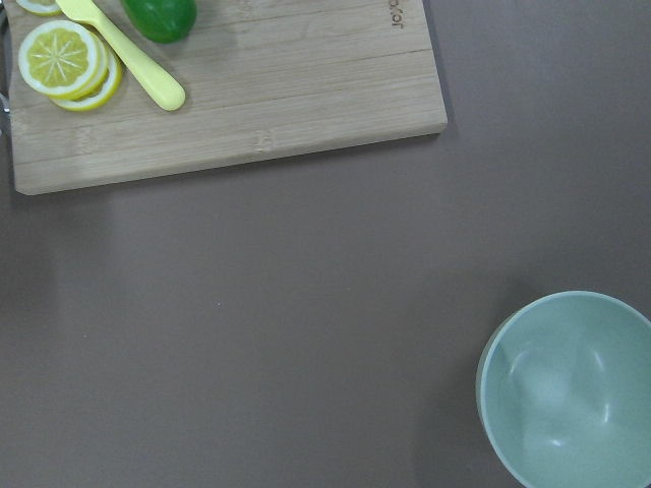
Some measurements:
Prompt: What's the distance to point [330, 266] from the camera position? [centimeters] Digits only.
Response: 36.1

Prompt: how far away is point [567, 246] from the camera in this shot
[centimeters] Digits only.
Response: 37.1

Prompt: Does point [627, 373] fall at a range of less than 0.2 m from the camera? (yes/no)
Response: No.

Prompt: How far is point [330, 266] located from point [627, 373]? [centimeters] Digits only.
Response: 22.4

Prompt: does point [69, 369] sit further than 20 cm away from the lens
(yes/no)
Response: Yes.

